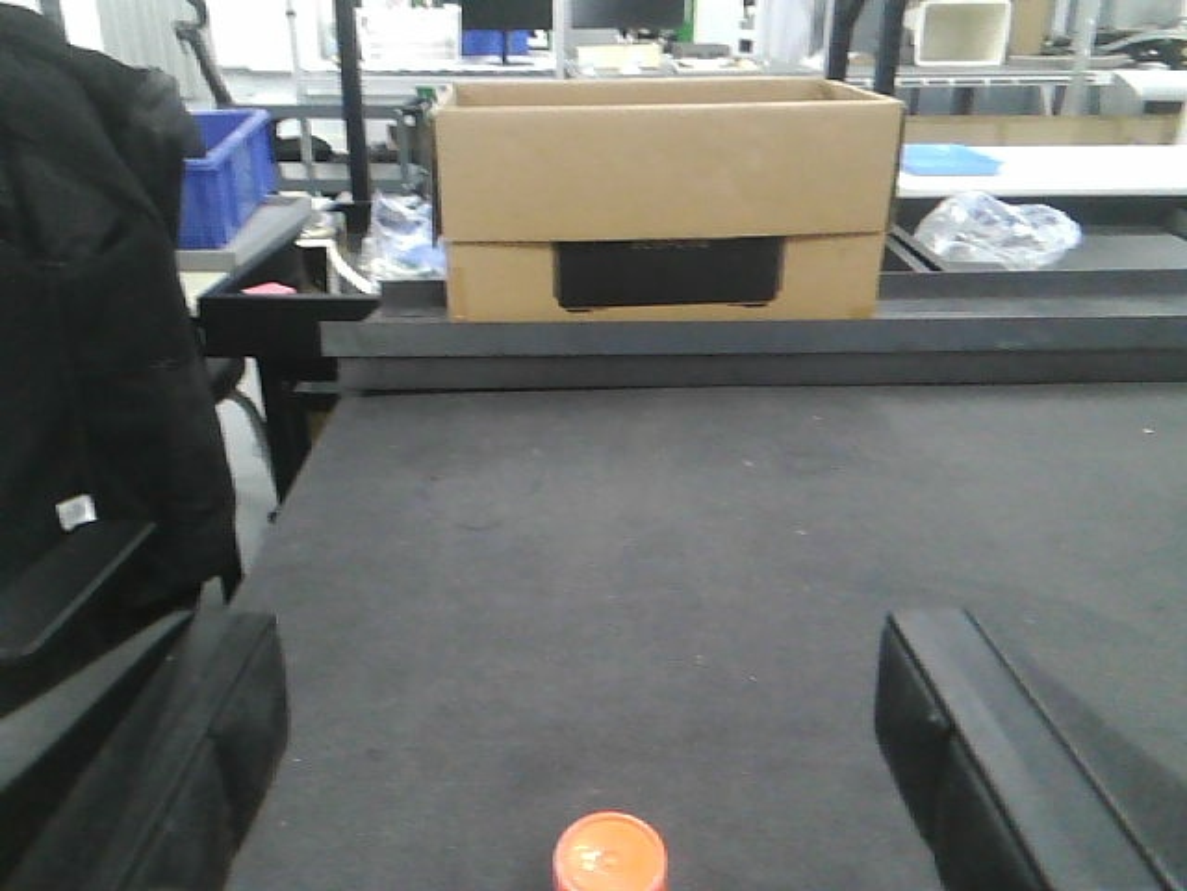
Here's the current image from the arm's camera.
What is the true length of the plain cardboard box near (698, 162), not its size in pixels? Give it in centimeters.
My estimate is 44.3 centimeters.
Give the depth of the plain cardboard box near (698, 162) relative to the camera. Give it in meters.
Somewhere near 0.873 meters.
